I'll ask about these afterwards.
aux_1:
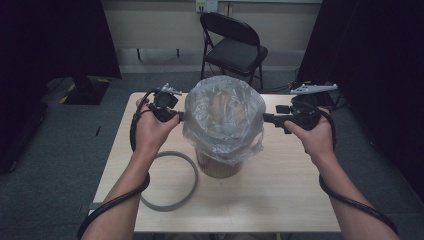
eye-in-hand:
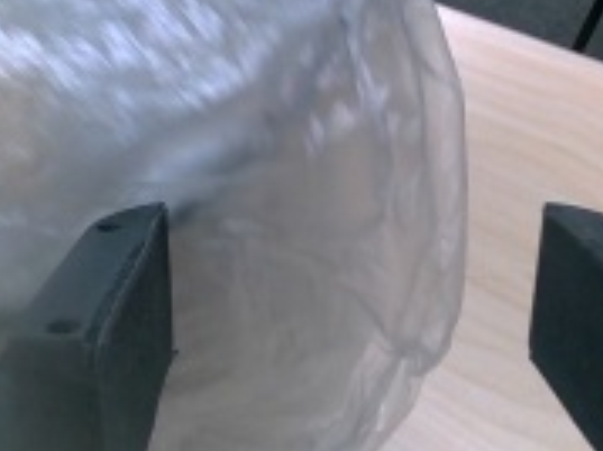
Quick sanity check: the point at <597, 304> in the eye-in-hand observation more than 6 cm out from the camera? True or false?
True
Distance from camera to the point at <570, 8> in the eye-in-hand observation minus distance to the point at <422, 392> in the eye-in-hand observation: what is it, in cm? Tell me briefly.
Roughly 117.5 cm farther from the camera.
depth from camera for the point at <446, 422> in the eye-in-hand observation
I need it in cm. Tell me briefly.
34.8 cm.
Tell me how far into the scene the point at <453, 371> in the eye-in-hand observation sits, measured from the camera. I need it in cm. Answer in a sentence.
I'd say 36.3 cm.
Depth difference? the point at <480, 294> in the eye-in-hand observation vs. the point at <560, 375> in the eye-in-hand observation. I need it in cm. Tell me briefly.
29.0 cm behind.
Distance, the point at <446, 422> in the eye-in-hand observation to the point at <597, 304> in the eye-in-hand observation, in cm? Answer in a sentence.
The distance is about 27.6 cm.
